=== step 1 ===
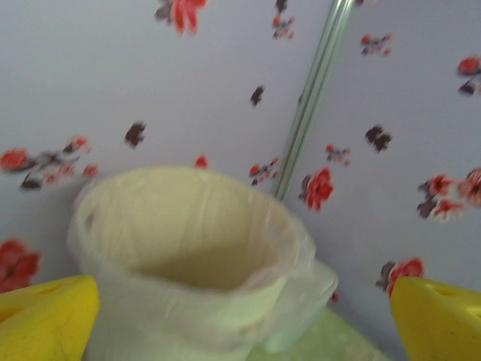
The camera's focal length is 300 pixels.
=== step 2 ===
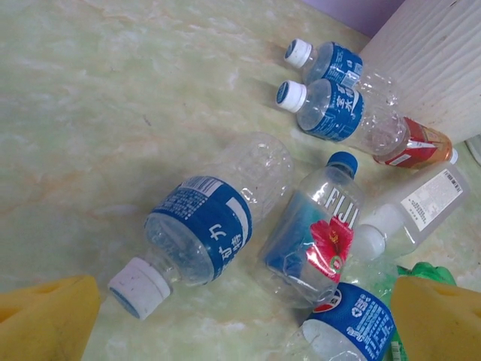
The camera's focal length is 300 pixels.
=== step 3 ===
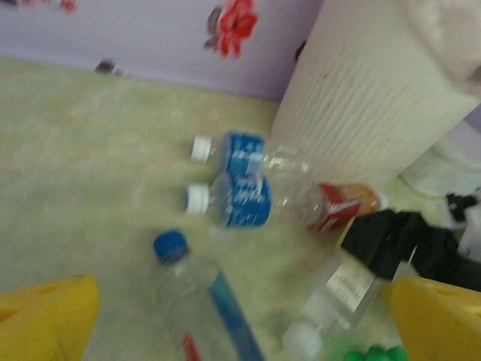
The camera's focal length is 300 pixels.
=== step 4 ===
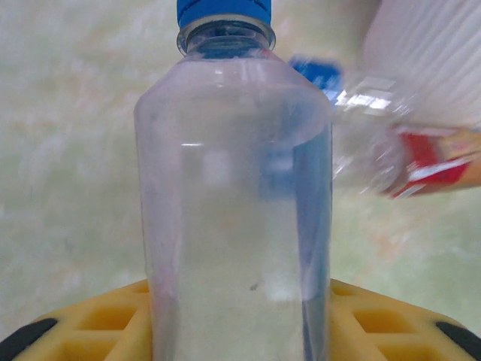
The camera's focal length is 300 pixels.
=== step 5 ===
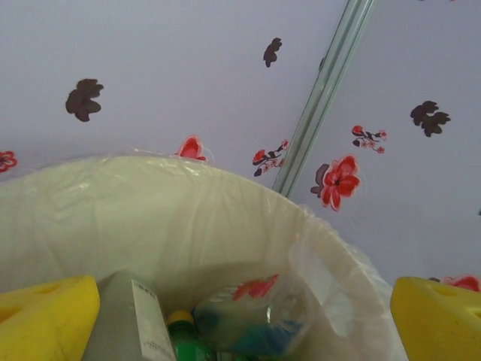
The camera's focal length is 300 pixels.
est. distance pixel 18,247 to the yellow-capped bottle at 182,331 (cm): 16.6
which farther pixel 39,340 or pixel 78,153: pixel 78,153
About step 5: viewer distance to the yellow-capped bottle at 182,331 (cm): 29.0
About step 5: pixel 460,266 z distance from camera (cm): 47.7
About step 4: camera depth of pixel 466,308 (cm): 24.9
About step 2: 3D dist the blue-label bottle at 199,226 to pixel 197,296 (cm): 7.3
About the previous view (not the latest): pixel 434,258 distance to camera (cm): 26.5
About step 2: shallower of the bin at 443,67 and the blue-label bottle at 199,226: blue-label bottle
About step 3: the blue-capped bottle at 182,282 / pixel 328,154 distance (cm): 26.4
